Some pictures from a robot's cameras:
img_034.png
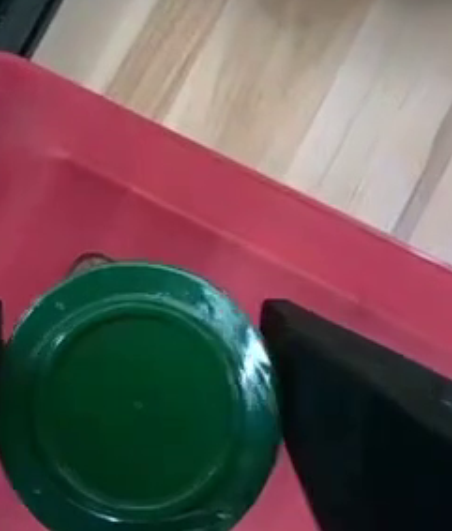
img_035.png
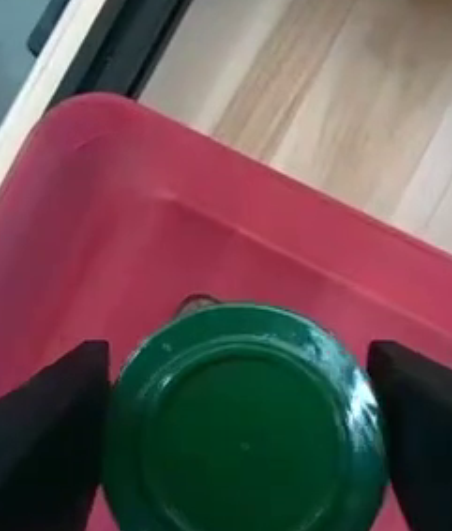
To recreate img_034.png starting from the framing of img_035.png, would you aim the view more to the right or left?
Right.
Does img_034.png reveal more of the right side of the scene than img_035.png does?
Yes.
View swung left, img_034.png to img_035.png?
Yes.
